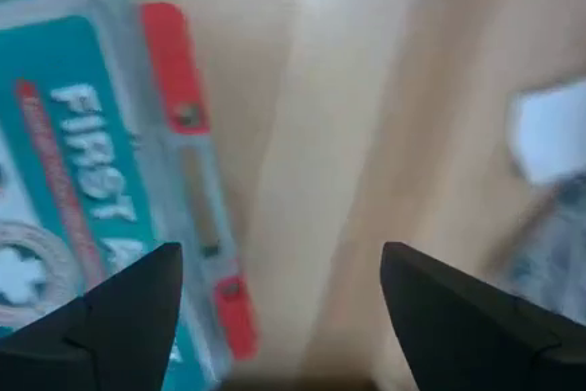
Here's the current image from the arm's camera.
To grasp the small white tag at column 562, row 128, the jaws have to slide right.
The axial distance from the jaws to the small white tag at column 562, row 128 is 9 cm.
